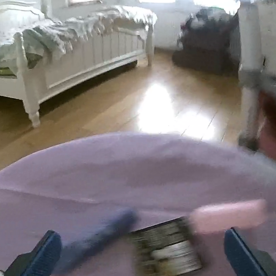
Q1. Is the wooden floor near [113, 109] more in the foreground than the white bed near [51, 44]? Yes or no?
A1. no

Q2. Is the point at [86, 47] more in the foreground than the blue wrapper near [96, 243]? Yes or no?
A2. no

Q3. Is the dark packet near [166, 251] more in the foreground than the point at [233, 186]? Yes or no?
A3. yes

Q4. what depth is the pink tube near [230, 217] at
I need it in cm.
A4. 17.5 cm

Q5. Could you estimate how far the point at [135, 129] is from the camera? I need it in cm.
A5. 141.2 cm

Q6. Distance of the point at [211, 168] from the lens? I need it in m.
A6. 0.252 m

